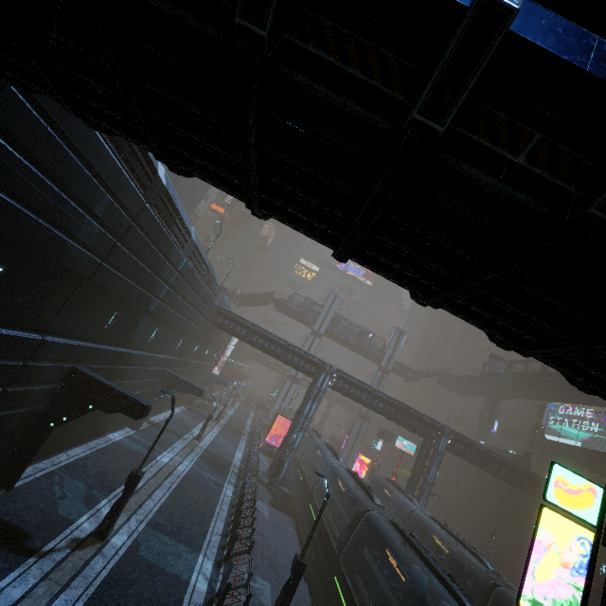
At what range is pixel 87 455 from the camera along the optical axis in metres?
16.6

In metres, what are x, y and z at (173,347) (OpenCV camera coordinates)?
(-10.40, 3.54, 24.38)

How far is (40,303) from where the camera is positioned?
9.75 m

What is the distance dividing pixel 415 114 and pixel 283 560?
21361 millimetres

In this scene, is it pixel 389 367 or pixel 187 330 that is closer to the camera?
pixel 187 330

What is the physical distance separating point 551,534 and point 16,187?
38.9 feet

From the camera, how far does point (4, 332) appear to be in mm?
8812

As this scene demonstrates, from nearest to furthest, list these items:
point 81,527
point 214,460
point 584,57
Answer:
point 584,57
point 81,527
point 214,460

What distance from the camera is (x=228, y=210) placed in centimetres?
6750

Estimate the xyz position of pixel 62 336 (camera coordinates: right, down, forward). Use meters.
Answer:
(-9.40, 1.32, 11.87)

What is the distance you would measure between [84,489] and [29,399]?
224 inches

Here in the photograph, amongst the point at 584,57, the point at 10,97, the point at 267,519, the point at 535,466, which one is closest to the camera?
the point at 584,57

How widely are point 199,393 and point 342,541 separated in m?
14.3

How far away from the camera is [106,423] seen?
19484 mm

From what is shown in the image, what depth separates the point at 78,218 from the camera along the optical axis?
9195 mm

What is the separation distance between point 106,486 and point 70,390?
6.03m

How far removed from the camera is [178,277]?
18094 millimetres

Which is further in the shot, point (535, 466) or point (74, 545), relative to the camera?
point (535, 466)

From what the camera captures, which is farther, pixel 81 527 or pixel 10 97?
pixel 81 527

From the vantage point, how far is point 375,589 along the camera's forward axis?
47.7 feet

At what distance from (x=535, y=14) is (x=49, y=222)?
1082 centimetres

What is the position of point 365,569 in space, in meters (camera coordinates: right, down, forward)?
(3.05, 12.91, 14.67)

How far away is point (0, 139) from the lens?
252 inches
